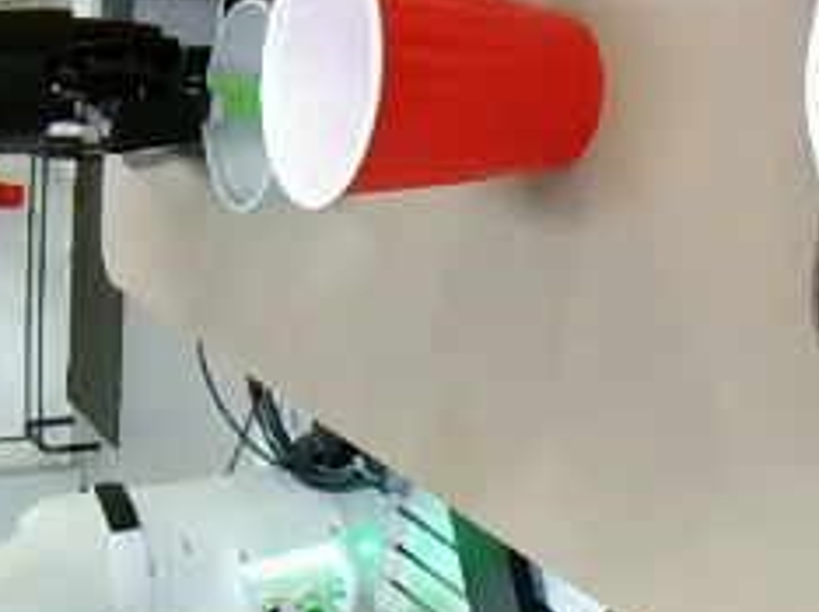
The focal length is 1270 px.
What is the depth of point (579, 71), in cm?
47.5
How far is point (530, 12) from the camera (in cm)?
46.7
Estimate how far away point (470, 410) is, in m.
0.578
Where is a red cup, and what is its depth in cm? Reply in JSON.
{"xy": [407, 75], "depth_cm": 41.5}
